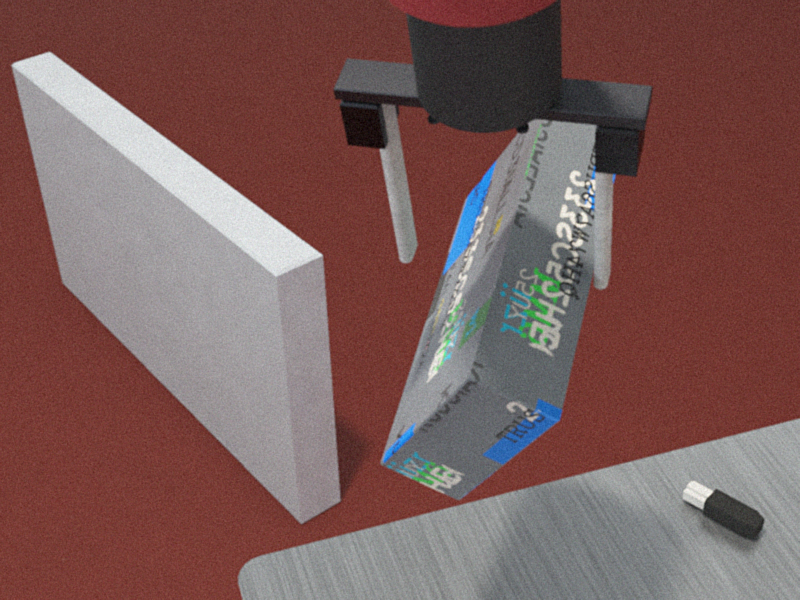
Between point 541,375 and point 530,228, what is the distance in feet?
0.233

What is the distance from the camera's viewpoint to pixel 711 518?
736 mm

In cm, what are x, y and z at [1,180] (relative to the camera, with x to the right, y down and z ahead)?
(-82.2, -24.6, 246.1)

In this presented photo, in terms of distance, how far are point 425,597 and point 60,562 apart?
1075mm

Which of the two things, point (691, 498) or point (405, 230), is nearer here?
point (405, 230)

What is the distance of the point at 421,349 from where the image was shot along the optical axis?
1.873 feet

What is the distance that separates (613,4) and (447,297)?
8.905 ft

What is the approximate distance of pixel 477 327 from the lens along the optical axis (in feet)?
1.608

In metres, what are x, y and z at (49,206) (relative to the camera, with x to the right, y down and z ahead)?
(-0.599, -0.160, 2.040)

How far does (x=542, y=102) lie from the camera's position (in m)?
0.437

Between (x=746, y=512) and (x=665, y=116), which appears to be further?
(x=665, y=116)

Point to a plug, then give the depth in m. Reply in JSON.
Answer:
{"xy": [725, 510], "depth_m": 0.726}

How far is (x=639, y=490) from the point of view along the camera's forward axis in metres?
0.759

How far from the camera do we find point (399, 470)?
54.1 cm

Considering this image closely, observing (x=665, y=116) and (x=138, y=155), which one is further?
(x=665, y=116)

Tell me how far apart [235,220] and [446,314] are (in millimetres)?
995

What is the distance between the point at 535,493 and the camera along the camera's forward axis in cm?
75.8

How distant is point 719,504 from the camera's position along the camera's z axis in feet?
2.395
